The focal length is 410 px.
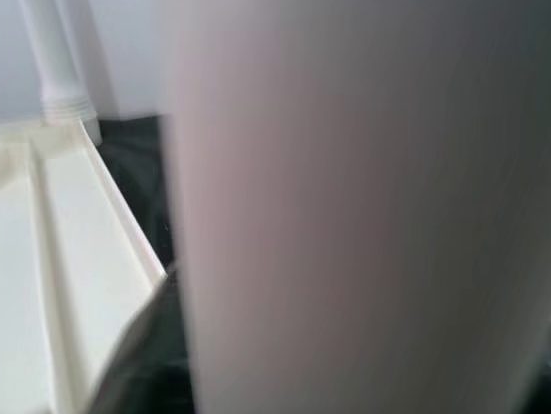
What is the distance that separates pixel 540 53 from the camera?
0.158 feet

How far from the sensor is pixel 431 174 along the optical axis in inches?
2.07

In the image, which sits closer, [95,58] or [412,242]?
[412,242]

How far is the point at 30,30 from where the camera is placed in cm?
43.1

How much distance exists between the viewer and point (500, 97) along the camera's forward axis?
49 millimetres

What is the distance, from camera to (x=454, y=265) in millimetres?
57

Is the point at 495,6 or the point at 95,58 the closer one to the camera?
the point at 495,6

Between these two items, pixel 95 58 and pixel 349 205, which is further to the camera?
pixel 95 58

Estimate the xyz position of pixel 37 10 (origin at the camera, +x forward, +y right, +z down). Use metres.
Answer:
(0.424, -0.250, -0.206)

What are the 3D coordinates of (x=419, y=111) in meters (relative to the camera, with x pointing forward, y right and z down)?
(0.051, 0.018, -0.012)

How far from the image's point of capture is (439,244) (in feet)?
0.182

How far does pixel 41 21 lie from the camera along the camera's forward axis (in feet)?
1.402

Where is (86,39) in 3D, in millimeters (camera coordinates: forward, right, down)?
(446, -209, -186)

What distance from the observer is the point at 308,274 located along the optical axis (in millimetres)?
59

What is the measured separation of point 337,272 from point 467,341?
0.024 meters

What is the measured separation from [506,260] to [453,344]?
15mm

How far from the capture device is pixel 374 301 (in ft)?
0.193

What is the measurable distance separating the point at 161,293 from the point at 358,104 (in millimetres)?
47

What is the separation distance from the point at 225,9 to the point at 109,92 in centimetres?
47.3

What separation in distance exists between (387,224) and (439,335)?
0.021 m
